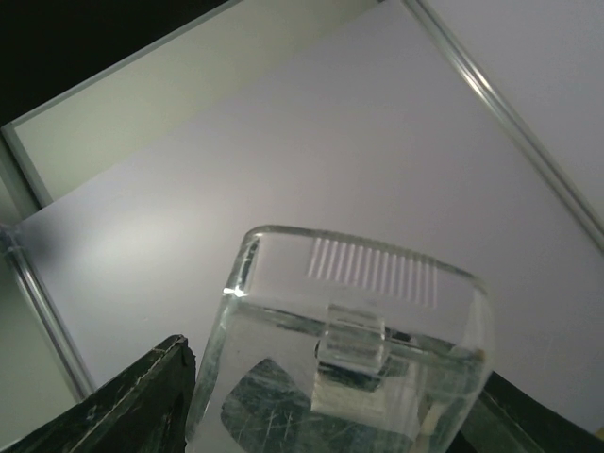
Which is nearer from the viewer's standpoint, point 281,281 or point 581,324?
point 281,281

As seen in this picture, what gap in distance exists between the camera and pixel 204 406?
0.074m

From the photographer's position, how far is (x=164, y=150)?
31.19 inches

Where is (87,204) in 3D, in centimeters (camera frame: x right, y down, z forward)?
(-45.7, -5.0, 77.5)

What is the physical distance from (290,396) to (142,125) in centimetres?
91.6

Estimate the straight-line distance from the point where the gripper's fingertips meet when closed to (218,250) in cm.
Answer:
67.2

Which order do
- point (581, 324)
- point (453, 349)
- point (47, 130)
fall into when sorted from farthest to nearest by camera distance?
point (47, 130) > point (581, 324) > point (453, 349)

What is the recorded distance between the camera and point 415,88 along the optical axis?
79.9cm

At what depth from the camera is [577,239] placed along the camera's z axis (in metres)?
0.741

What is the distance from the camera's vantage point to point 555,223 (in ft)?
2.452

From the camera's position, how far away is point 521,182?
762mm

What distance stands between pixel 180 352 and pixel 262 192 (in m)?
0.683

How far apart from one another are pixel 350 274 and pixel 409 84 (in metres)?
0.830

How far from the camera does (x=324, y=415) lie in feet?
0.227

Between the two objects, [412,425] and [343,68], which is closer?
[412,425]

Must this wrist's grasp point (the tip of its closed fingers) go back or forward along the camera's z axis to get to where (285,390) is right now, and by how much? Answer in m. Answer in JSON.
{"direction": "back", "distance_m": 0.026}

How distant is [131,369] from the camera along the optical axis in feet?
0.245

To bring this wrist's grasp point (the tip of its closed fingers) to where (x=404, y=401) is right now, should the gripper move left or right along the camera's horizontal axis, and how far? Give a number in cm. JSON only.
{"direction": "right", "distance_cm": 1.8}

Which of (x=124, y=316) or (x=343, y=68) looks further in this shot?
(x=343, y=68)

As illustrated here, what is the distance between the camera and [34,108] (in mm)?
930

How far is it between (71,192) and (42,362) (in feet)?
1.127

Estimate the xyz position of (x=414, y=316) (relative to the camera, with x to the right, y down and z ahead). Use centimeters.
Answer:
(2.0, 1.6, 6.5)

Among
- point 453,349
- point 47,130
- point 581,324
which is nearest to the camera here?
point 453,349

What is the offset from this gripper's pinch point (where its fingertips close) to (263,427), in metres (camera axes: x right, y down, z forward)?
(-0.008, 0.007, -0.023)

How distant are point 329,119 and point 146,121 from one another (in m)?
0.432

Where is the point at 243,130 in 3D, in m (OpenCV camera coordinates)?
(-0.130, -0.208, 0.791)

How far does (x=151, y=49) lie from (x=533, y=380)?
1.113 m
